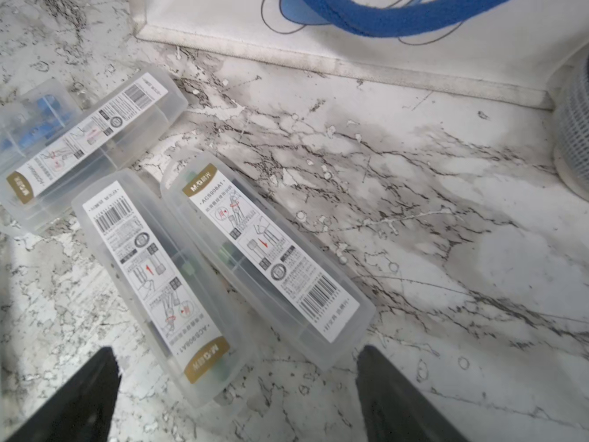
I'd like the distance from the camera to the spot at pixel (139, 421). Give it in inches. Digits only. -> 5.7
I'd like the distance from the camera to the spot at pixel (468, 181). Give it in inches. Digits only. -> 8.6
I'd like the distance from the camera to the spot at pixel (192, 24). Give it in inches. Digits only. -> 8.3
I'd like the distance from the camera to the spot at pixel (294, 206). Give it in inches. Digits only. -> 7.7
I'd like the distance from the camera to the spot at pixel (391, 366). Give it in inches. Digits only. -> 3.8
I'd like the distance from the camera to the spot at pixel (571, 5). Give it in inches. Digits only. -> 7.6
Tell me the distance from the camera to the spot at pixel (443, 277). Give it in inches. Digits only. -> 7.7
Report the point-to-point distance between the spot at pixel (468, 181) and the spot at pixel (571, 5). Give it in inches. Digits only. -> 4.0
